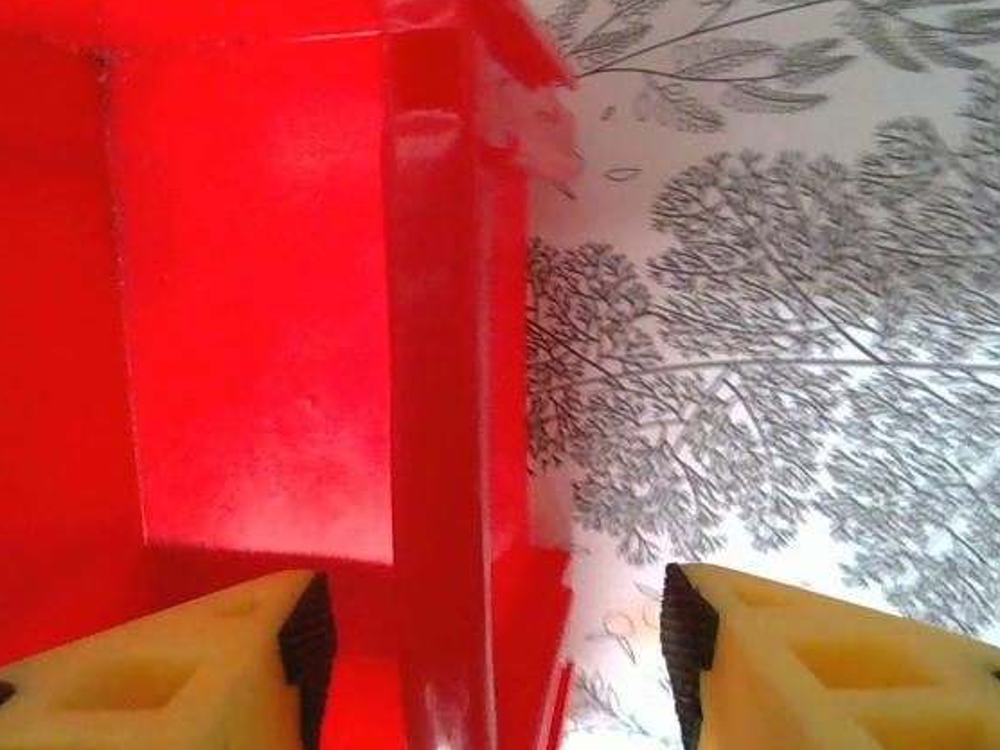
L/R of the red container at pixel (225, 142) w.r.t. gripper ... Left
TCP to the red container at pixel (225, 142) along tool axis ... 8.9 centimetres
